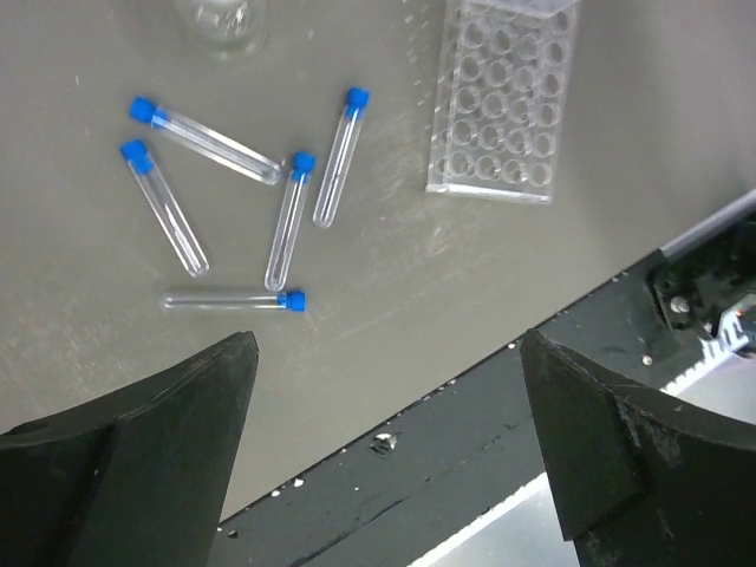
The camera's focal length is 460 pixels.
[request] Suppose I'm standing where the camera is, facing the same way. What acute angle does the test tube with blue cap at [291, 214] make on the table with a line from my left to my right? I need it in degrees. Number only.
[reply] 75
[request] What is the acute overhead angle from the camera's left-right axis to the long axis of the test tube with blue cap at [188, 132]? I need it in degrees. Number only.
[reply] 27
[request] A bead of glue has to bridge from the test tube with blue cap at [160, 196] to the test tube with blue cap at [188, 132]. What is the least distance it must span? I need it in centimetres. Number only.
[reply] 0.9
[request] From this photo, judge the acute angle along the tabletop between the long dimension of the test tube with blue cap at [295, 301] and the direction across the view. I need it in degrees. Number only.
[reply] 2
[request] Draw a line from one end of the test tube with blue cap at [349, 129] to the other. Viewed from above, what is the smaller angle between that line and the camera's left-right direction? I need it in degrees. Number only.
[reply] 73
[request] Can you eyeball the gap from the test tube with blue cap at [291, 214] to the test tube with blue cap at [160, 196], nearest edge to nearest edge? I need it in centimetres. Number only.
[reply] 3.4
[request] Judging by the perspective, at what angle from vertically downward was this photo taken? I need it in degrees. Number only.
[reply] 17
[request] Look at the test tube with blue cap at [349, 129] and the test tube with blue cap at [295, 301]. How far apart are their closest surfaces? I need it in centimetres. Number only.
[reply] 4.3
